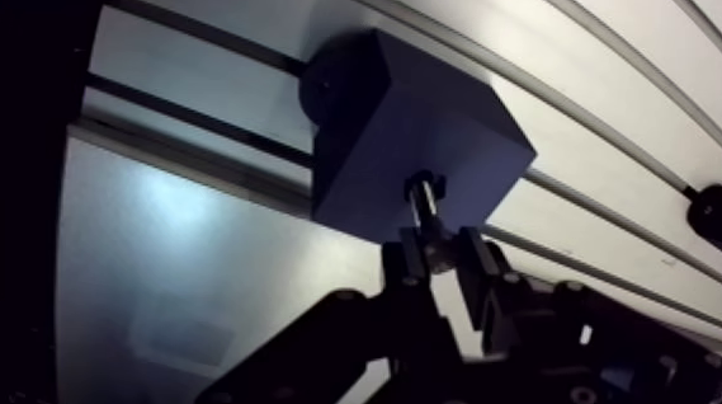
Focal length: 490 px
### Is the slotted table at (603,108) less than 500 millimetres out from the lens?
yes

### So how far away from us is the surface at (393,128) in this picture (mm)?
191 millimetres

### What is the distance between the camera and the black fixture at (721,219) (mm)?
312 millimetres

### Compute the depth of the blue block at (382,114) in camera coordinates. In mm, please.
187 millimetres

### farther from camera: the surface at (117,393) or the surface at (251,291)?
the surface at (117,393)

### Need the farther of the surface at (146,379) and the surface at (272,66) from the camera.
the surface at (146,379)

